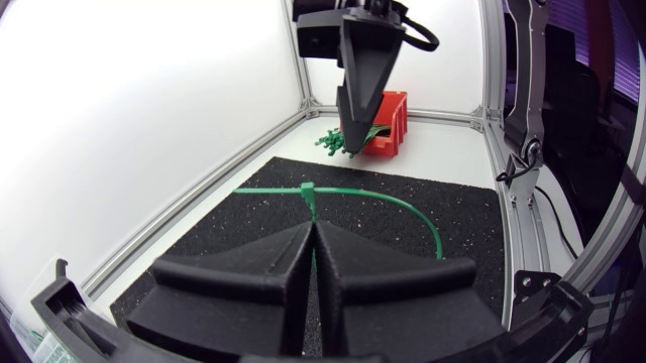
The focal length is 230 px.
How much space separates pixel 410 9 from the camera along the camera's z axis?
567mm

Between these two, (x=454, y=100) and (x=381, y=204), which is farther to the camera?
(x=454, y=100)

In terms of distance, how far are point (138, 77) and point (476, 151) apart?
0.886m

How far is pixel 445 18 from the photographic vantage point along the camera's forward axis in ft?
1.718

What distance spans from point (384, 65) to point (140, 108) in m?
0.530

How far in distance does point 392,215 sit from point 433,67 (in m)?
0.548

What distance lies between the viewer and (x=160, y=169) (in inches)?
19.22

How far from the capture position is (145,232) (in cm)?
41.6

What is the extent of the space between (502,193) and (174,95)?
2.558 ft

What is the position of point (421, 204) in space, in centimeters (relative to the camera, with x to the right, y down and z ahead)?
(20.3, 7.5, 39.2)

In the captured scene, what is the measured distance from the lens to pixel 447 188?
0.411 m

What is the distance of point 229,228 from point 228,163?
253 mm

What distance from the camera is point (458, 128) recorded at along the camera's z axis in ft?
2.113

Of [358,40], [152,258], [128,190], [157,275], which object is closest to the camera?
[157,275]

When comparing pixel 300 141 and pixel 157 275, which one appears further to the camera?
pixel 300 141

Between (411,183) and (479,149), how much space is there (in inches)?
11.02

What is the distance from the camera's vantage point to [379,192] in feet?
1.468

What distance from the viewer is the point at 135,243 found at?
0.390 m

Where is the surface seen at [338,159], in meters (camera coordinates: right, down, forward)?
(0.066, -0.013, 0.604)

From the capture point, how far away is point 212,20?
1.721 ft

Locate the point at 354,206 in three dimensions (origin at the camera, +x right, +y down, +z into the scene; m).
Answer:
(0.079, 0.080, 0.428)

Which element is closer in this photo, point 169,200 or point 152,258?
point 152,258

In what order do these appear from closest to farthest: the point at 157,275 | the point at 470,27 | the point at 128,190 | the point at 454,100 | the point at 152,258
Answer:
the point at 157,275 < the point at 152,258 < the point at 128,190 < the point at 470,27 < the point at 454,100
